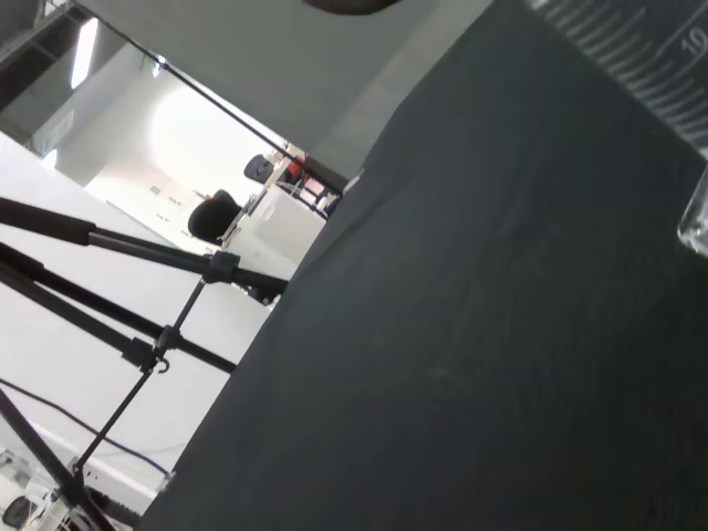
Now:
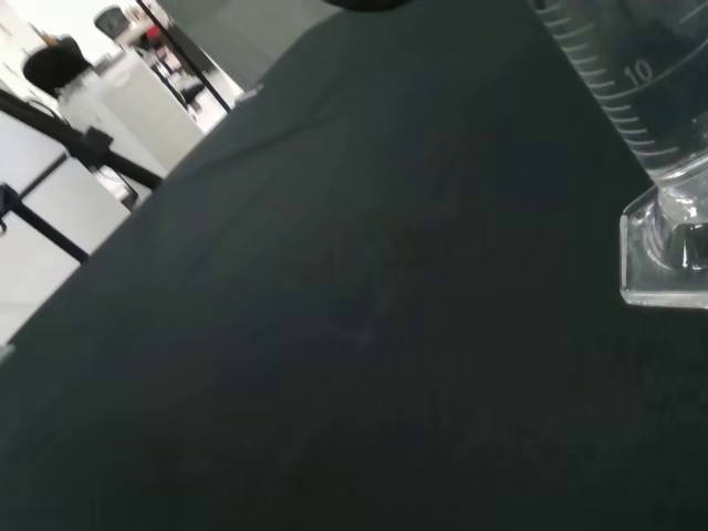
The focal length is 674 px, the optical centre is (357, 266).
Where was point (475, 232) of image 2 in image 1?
[548, 223]
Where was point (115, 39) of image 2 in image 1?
[265, 183]
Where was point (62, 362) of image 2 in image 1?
[206, 479]
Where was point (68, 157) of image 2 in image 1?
[204, 284]
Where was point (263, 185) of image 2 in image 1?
[361, 255]
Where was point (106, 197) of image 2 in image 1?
hidden
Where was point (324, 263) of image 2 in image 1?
[410, 310]
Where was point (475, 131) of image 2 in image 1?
[542, 123]
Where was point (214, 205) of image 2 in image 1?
[323, 289]
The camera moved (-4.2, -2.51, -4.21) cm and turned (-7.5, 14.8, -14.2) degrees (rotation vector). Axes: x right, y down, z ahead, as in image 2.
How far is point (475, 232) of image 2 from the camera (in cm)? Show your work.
Match in image 1: (548, 223)
Lens distortion: small
Without the rotation = (548, 223) rotated by (7.5, -14.8, 14.2) degrees = (387, 163)
Disparity in x = 387 - 475 = -88 px
Pixels from centre = 387 - 357 = 30 px
Depth = (focal length * move right - pixels from centre * move ahead) / disparity = (674 * (-4.2) - 30 * (-4.21)) / (-88) = (-2830.8 - (-126.3)) / (-88) = -2704.5 / (-88) = 30.7 cm
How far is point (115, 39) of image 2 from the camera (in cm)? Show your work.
Match in image 1: (265, 183)
Lens distortion: small
Without the rotation = (265, 183) rotated by (7.5, -14.8, 14.2) degrees = (111, 38)
Disparity in x = 111 - 115 = -4 px, too small to triangulate
Depth by eye ≈ 568.2 cm
